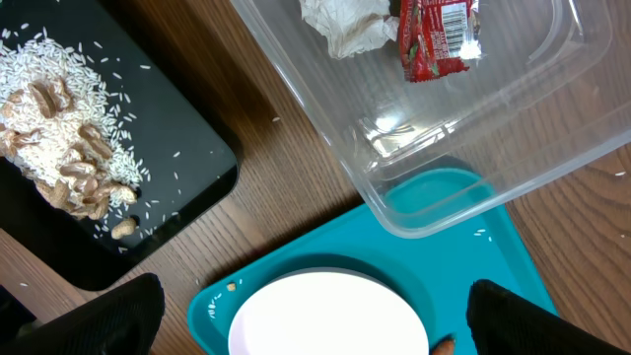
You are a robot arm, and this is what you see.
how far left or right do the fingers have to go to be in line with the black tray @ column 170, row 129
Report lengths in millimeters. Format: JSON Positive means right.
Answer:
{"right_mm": -116}
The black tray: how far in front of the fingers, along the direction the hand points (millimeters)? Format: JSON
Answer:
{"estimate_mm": 174}
